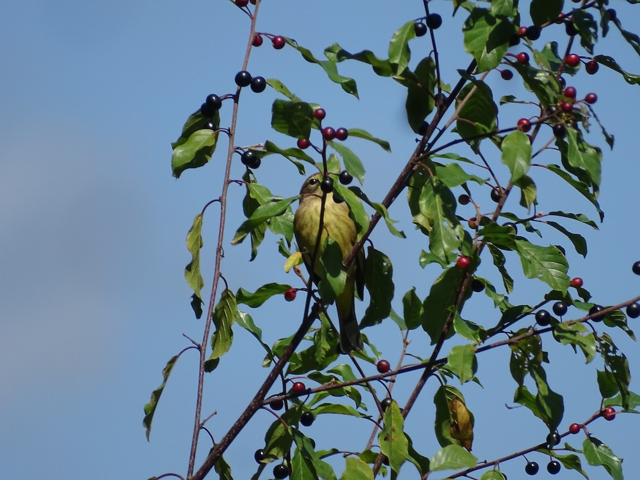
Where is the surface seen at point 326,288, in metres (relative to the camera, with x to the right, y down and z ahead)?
(0.03, 0.21, 6.52)

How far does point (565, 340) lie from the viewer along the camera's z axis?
6.36 metres

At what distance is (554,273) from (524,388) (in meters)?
1.31

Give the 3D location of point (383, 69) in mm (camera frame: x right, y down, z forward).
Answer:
(290, -781, 6809)

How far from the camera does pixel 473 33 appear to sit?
622 centimetres

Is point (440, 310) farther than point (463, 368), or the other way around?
point (440, 310)

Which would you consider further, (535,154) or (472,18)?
(535,154)

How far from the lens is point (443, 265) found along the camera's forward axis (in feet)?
23.6

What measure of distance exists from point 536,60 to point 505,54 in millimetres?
442

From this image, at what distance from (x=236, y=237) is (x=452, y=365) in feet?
4.57

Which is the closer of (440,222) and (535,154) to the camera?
(440,222)

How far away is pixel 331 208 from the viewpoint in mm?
12148

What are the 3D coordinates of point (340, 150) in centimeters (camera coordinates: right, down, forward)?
(8, -35, 584)

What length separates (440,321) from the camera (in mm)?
7062

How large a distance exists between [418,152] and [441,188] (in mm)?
191

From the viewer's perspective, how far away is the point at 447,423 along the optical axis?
7598 millimetres

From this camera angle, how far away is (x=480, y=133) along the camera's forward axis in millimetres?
6949

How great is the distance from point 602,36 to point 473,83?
0.69 m

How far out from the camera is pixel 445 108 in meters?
6.65

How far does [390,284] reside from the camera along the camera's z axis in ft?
24.9

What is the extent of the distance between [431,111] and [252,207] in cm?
138
